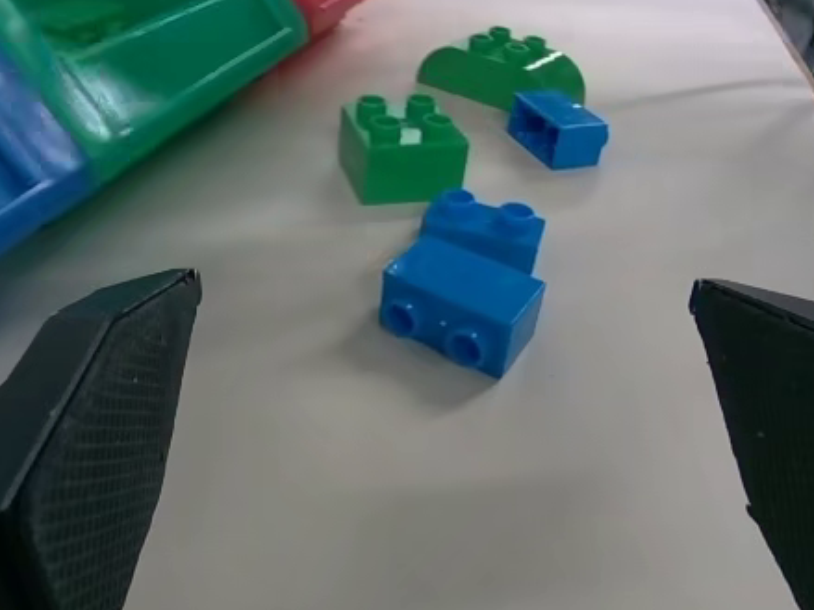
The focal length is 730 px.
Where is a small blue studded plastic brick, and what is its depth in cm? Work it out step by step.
Pixel: (501, 232)
Edge pixels: (432, 204), (538, 243)
Span in pixels = sqrt((538 - 432)^2 + (243 - 204)^2) = 113 px
Real span ≈ 3.1 cm
Distance from the camera = focal length * real span / span in pixels = 730 * 3.1 / 113 = 20.0 cm
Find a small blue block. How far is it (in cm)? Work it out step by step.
Pixel: (457, 301)
Edge pixels: (384, 274), (532, 335)
Span in pixels = sqrt((532 - 384)^2 + (335 - 274)^2) = 160 px
Real span ≈ 3.6 cm
Distance from the camera = focal length * real span / span in pixels = 730 * 3.6 / 160 = 16.4 cm
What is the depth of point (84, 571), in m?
0.07
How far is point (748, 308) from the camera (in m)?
0.09
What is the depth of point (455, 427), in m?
0.15
